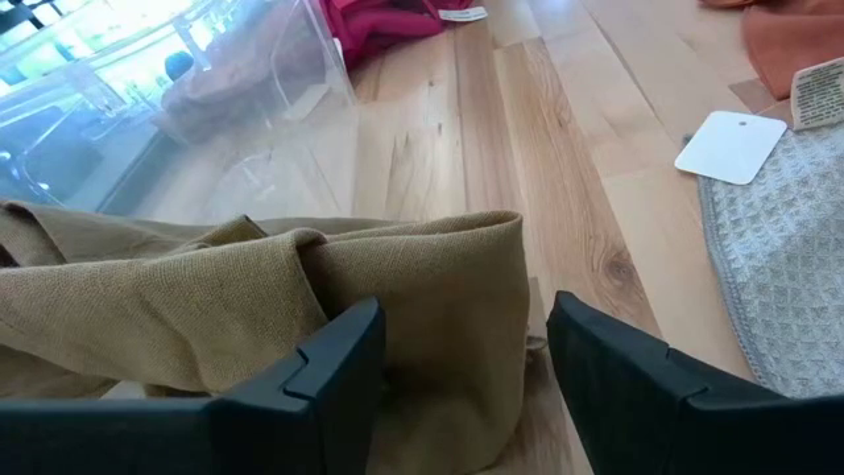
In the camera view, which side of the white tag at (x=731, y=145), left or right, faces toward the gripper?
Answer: left
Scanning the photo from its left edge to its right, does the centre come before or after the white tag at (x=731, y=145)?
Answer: before
